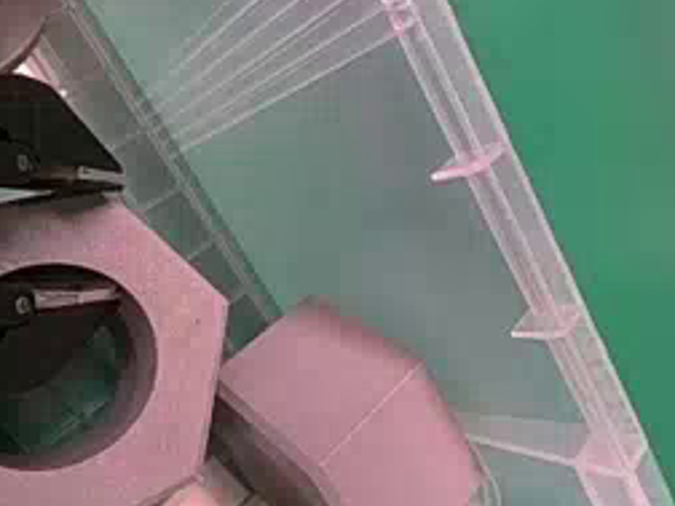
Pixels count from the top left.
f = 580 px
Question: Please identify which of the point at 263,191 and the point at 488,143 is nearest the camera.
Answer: the point at 488,143

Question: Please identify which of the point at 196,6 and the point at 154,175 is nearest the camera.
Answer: the point at 196,6

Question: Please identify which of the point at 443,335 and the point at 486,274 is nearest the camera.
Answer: the point at 486,274

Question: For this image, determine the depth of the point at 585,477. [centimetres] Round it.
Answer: 17 cm

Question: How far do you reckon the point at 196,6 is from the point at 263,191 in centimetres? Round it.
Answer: 6 cm

